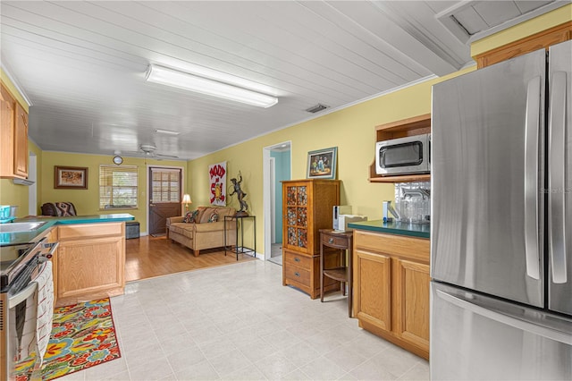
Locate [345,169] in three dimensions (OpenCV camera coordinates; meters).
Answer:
(0.76, -0.27, 3.41)

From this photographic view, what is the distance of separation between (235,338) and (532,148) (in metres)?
2.32

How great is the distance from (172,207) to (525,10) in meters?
8.54

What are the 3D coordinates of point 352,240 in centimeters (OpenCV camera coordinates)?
(68, 51, 273)

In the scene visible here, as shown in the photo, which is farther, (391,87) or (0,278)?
(391,87)

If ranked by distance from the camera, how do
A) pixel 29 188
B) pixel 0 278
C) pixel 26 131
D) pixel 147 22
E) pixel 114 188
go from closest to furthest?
pixel 0 278, pixel 147 22, pixel 26 131, pixel 29 188, pixel 114 188

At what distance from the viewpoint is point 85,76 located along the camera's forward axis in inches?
97.3

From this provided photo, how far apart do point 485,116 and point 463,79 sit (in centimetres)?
23

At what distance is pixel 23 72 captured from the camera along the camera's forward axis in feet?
7.84

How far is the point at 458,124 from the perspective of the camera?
4.34ft

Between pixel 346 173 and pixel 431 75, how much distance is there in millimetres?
1373

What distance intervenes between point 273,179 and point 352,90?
3.23 meters

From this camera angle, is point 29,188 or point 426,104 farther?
point 29,188

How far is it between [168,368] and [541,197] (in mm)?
2354

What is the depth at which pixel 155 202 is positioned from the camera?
8062 millimetres

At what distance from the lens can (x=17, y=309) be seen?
1195 mm

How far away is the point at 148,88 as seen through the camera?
9.12 feet

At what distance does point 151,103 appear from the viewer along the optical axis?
10.6ft

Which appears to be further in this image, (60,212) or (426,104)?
(60,212)

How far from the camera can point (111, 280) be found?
318 cm

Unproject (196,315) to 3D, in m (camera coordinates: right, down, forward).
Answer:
(-0.91, 1.26, 2.69)

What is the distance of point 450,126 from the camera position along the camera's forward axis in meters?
1.35

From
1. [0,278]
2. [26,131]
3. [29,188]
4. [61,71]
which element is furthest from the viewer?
[29,188]
